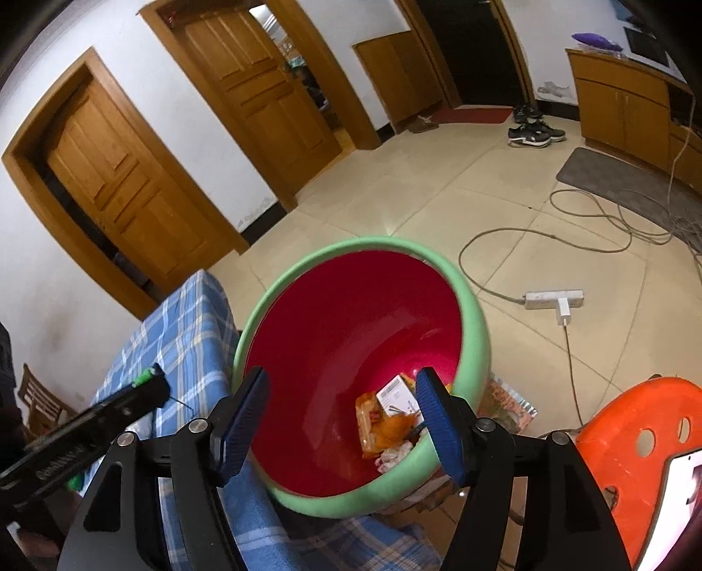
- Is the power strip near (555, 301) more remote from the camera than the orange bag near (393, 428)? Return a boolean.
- true
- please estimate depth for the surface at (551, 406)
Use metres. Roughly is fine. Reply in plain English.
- The surface at (551, 406) lies at roughly 0.46 m from the camera.
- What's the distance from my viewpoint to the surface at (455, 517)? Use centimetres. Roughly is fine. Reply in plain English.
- The surface at (455, 517) sits 42 cm from the camera.
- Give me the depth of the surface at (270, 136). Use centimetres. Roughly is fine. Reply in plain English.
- The distance from the camera to the surface at (270, 136) is 175 cm.
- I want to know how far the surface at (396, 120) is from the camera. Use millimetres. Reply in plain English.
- The surface at (396, 120) has a depth from the camera of 1901 mm.
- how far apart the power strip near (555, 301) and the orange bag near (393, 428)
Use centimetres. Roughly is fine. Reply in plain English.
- The power strip near (555, 301) and the orange bag near (393, 428) are 59 cm apart.
